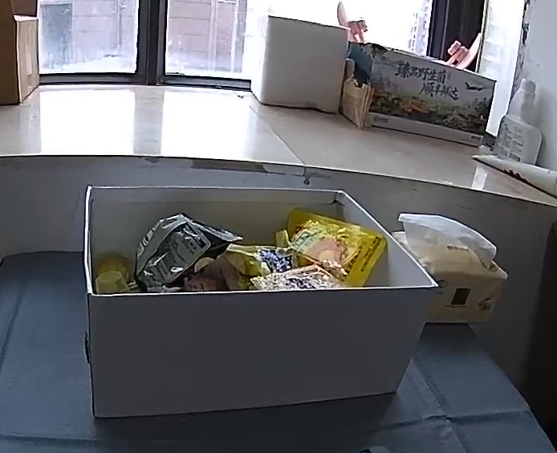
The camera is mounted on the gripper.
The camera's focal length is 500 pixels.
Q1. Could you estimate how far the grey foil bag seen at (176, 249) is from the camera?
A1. around 46.1 cm

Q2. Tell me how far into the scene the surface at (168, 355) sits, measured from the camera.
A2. around 34.7 cm

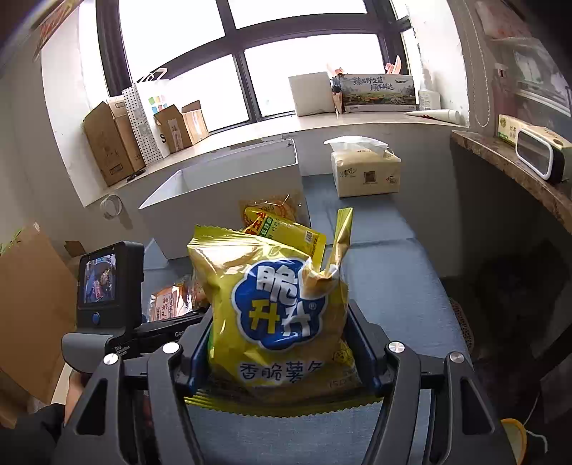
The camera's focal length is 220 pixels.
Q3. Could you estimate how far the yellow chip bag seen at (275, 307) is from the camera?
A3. around 8.1 cm

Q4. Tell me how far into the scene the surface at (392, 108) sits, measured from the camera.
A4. around 63.7 cm

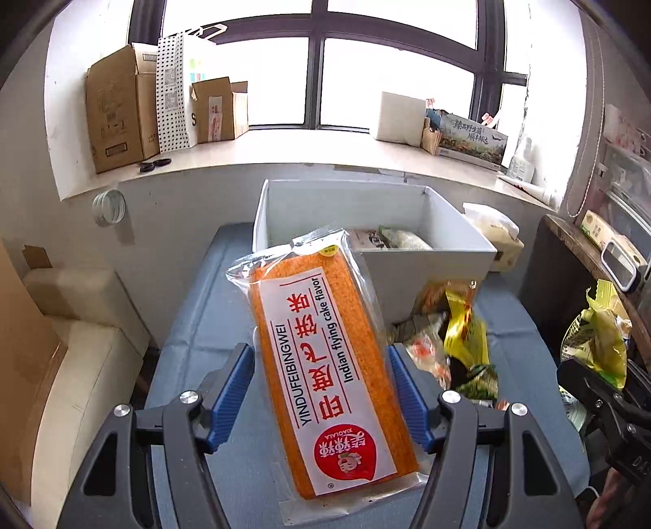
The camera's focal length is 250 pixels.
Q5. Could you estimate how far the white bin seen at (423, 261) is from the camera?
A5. around 24.6 cm

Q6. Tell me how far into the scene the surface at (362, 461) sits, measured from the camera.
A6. around 8.7 cm

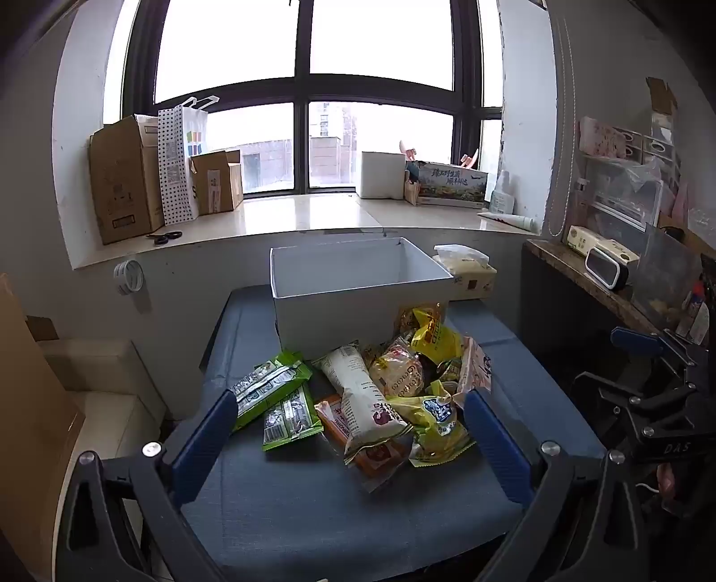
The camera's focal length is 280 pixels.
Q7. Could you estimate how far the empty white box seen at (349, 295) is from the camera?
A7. around 39.2 cm

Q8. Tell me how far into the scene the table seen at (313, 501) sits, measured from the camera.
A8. around 24.4 cm

